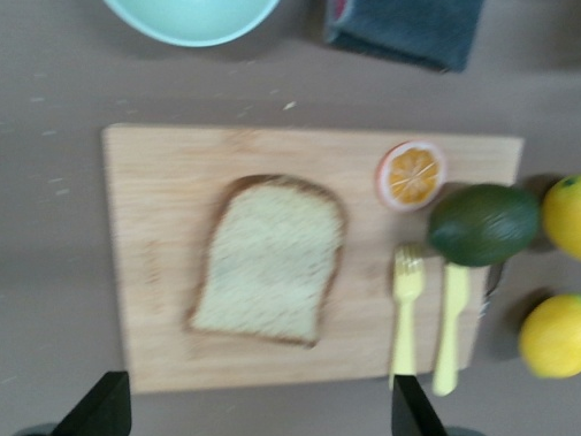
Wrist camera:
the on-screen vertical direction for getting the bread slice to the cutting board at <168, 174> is up
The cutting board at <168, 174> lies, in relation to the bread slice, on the left side of it in the image.
